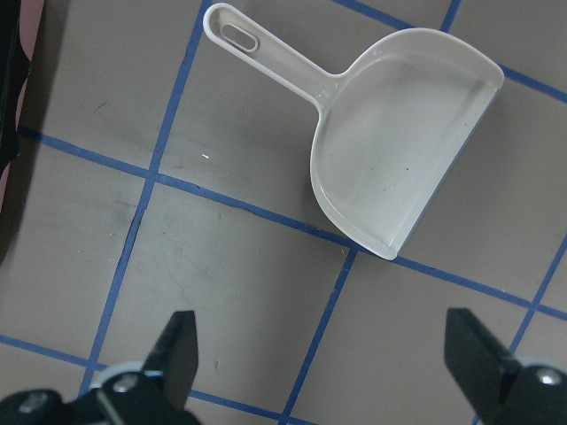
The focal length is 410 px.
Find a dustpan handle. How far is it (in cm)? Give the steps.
Position in the image: (227, 26)
Opposite edges: (258, 69), (278, 39)
Span in the image = sqrt((278 - 258)^2 + (69 - 39)^2) = 36 px
True span ≈ 3.4 cm
Depth = focal length * true span / span in the image = 410 * 3.4 / 36 = 38.7 cm
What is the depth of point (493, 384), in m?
0.109
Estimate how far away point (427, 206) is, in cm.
46.7
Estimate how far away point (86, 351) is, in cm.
47.6
